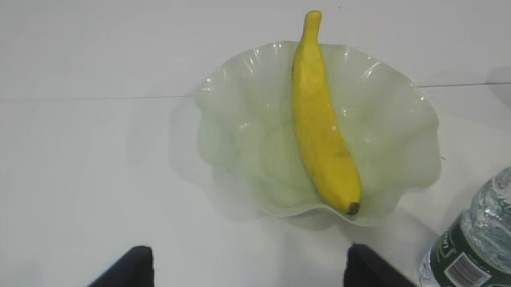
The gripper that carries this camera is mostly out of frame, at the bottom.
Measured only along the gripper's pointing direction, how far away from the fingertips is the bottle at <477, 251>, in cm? 12.0
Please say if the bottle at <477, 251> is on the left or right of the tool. right
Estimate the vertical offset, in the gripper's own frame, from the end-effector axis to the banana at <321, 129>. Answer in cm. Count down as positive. 3.4
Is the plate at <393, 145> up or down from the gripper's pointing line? down
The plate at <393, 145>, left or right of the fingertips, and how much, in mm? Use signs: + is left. -139
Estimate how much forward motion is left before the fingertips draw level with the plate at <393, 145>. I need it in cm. 27.2
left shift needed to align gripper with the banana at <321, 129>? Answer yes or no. no
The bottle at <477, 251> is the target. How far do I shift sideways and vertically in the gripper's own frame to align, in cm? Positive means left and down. [-14.1, 6.8]
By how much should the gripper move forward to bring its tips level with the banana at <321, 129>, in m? 0.270
